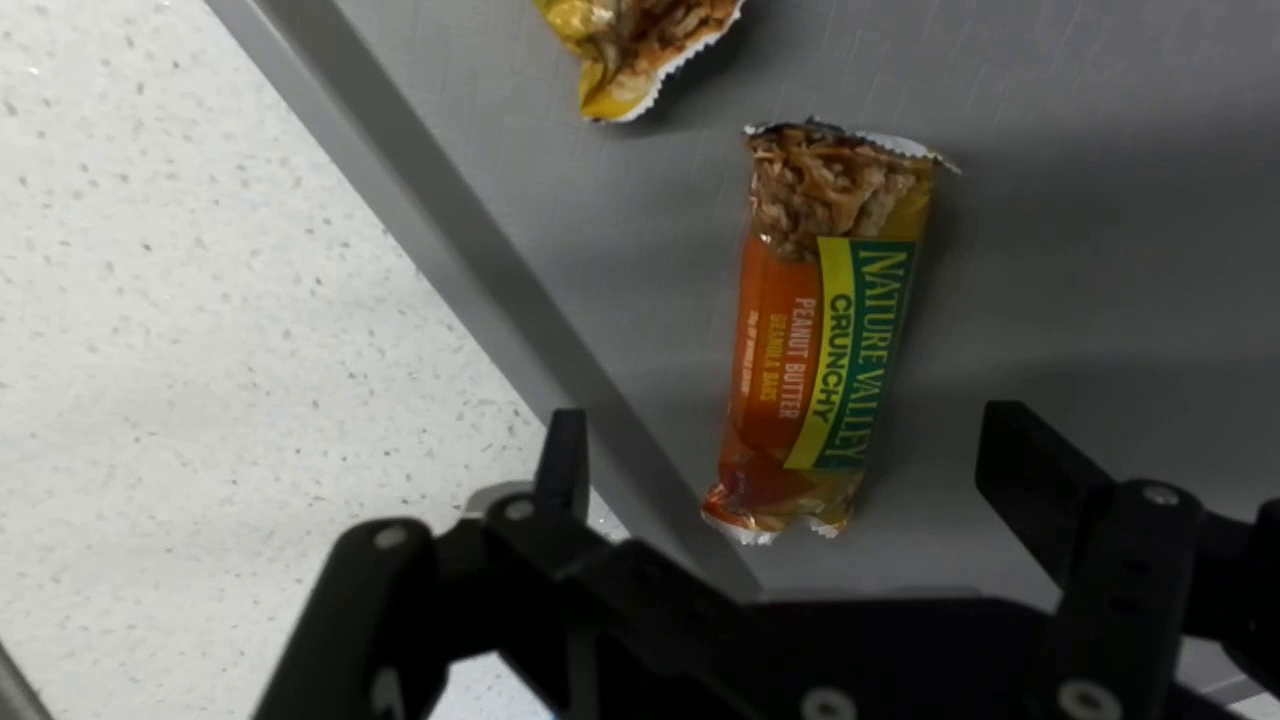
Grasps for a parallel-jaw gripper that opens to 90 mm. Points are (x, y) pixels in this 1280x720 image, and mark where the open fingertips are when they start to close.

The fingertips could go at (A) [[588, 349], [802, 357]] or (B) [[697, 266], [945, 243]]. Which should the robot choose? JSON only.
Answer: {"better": "B", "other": "finger_hits_object"}

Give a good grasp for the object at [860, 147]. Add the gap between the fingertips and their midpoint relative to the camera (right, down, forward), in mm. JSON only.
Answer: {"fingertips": [[692, 337], [916, 351]], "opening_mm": 64, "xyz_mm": [45, -2, 209]}

